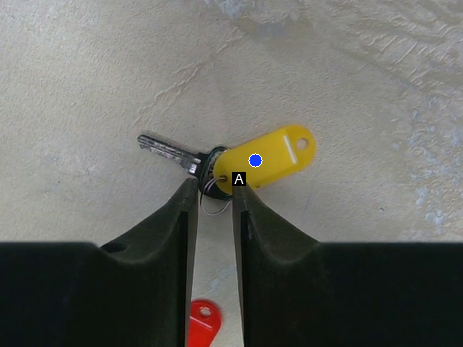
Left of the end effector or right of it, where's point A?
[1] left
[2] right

2

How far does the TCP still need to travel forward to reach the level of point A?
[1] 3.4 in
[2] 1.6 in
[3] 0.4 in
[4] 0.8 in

3

